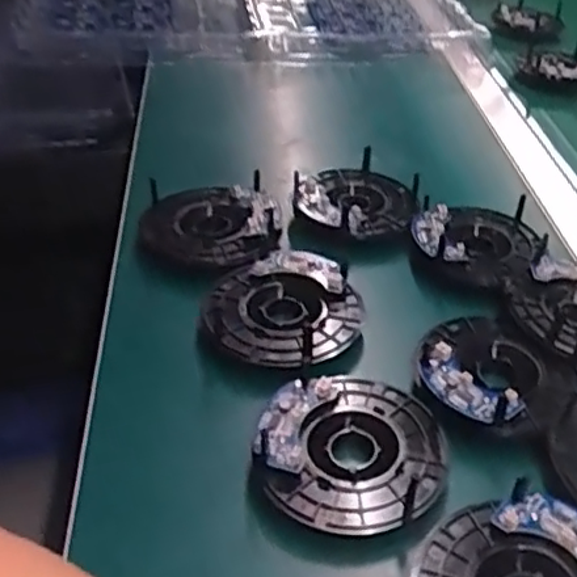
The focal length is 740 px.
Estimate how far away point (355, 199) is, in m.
0.581
